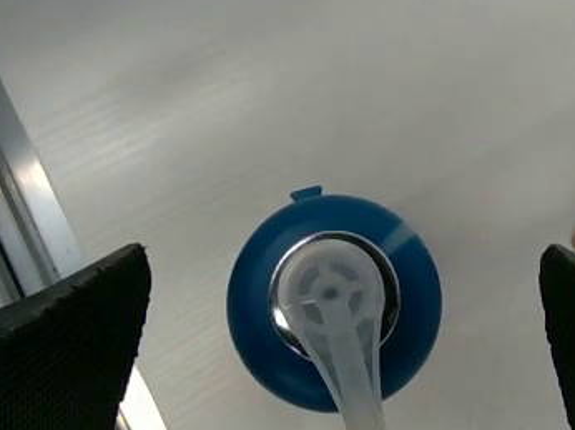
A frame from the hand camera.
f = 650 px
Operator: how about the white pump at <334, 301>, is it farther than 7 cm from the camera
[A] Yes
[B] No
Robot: A
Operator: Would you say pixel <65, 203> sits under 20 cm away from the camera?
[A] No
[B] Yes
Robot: A
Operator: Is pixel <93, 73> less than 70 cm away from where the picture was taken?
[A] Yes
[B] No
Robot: A
